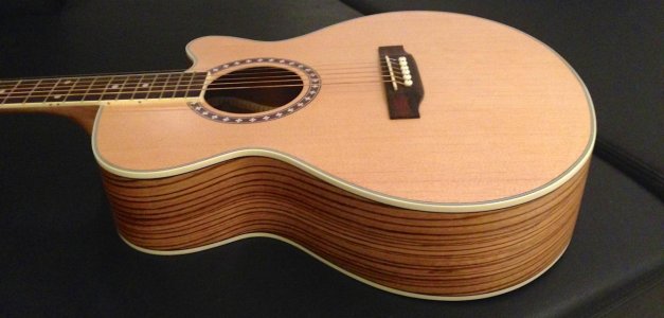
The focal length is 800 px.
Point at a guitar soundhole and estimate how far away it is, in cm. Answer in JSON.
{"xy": [254, 90], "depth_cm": 79.0}
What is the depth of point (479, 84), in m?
0.737
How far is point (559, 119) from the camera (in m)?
0.687
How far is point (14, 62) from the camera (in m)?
0.961
